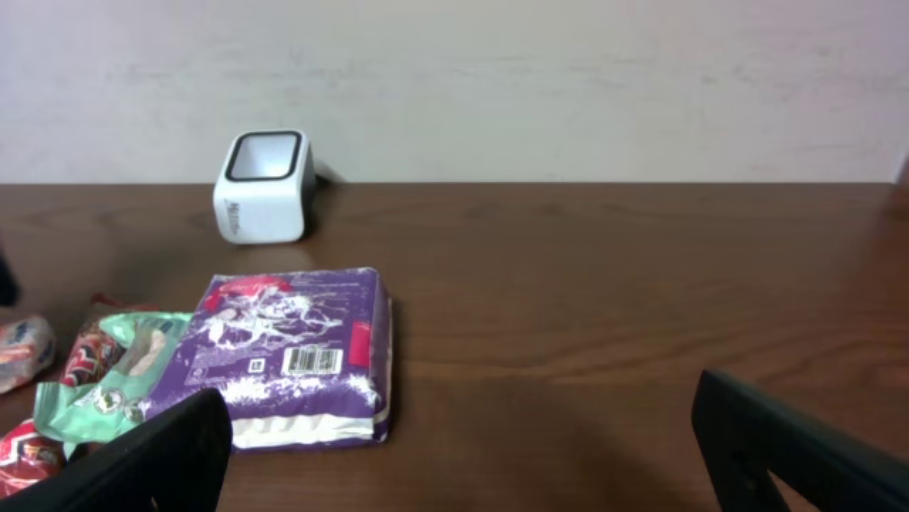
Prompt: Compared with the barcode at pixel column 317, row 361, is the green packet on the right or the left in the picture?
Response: left

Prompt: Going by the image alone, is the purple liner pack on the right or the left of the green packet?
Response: right

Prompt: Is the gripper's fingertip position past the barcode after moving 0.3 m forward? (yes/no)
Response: Yes

